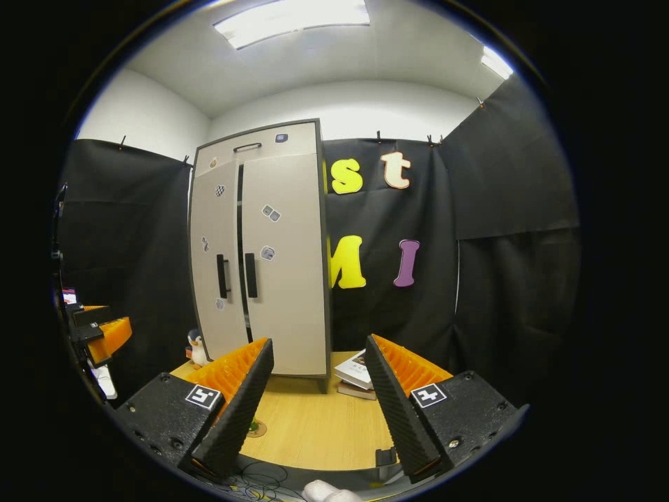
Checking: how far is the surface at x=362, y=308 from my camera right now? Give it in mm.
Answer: 1116 mm
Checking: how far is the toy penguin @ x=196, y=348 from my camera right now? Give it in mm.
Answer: 709 mm
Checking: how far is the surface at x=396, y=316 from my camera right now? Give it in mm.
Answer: 1124 mm
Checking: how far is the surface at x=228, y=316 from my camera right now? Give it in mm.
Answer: 578 mm
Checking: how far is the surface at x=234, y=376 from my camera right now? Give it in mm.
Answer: 83 mm
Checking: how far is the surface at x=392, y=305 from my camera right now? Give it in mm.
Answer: 1121 mm
